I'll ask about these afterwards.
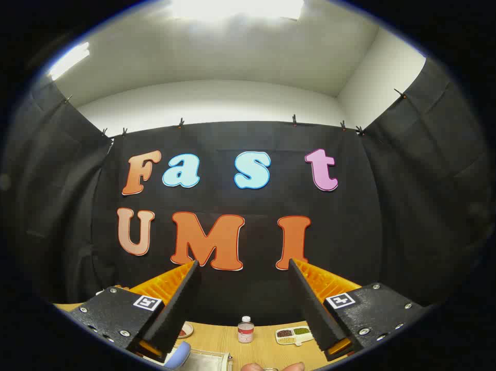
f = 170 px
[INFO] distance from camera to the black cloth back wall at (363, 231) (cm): 67.3
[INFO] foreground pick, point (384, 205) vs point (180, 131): point (384, 205)
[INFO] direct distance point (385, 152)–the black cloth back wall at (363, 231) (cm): 65.1
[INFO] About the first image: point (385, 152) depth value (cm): 83.3
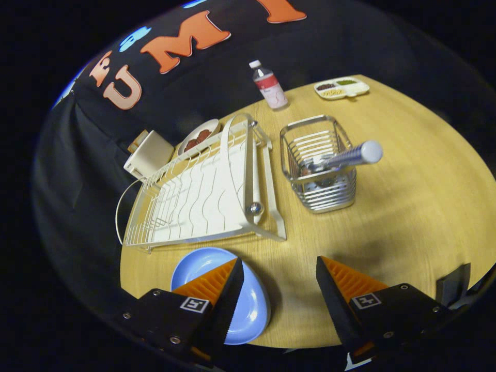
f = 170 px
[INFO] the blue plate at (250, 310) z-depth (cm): 15.7
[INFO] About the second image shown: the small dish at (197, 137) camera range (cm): 57.6
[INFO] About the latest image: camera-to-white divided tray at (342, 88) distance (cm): 33.3
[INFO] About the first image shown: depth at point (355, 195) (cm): 76.0
